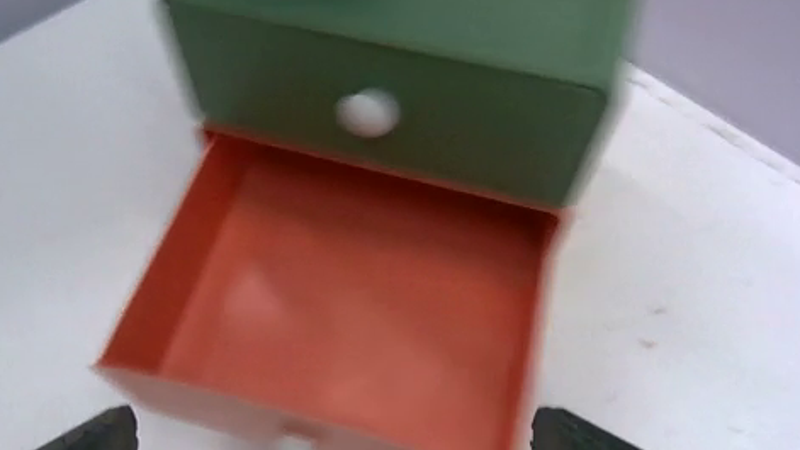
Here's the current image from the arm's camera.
**Question:** Compared to the drawer @ (330, 313), is the green box @ (486, 17) more to the left or to the right in this photo?
[A] left [B] right
**Answer:** B

**Question:** If someone slid the drawer @ (330, 313) over to the green box @ (486, 17), would it travel up or down in the frame?
[A] up [B] down
**Answer:** A

